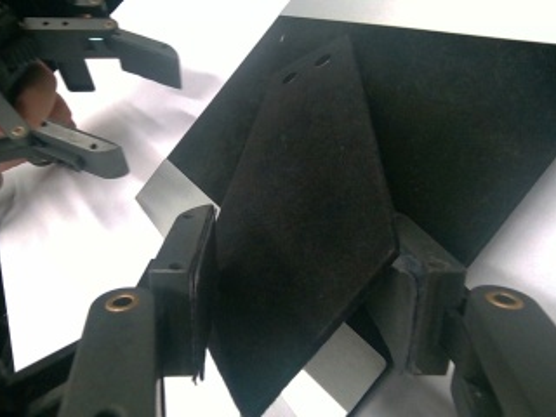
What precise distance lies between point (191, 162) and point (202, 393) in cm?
10.7

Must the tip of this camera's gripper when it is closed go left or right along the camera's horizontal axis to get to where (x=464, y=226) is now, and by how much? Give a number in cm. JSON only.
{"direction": "right", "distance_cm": 4.4}

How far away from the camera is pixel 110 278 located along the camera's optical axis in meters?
0.189

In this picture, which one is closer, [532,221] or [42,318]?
[532,221]

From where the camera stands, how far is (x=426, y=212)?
10.3 cm

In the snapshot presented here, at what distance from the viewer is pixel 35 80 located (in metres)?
0.213

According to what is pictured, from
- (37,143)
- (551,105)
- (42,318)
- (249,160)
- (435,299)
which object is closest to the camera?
(435,299)

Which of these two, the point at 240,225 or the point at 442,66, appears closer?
the point at 240,225

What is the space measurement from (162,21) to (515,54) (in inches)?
12.33

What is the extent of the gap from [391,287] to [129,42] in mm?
196

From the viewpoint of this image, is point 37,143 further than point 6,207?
No

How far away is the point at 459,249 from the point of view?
95 mm

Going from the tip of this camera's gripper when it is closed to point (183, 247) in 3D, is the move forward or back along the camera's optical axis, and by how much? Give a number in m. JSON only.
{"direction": "back", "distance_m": 0.036}

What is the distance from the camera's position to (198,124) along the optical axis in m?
0.202

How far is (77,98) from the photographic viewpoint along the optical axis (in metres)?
0.348

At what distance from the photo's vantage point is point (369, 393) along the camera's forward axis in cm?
10.7

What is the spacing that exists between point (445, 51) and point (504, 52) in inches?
0.87

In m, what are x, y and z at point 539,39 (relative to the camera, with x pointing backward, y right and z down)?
(-0.141, 0.094, -0.061)

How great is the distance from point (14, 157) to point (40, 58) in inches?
2.78

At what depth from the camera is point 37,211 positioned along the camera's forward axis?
27.1cm

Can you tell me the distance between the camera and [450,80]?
0.407 ft

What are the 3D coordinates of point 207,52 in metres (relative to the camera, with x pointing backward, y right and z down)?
(-0.264, -0.050, -0.110)

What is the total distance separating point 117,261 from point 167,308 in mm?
142

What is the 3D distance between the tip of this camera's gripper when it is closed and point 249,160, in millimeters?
31

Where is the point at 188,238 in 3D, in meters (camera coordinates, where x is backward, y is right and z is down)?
(-0.080, -0.019, 0.007)

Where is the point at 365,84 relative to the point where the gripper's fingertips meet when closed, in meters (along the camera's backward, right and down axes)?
(-0.037, 0.032, -0.055)

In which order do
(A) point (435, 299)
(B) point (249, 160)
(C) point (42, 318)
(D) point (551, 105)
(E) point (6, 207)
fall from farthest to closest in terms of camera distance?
(E) point (6, 207)
(C) point (42, 318)
(B) point (249, 160)
(D) point (551, 105)
(A) point (435, 299)
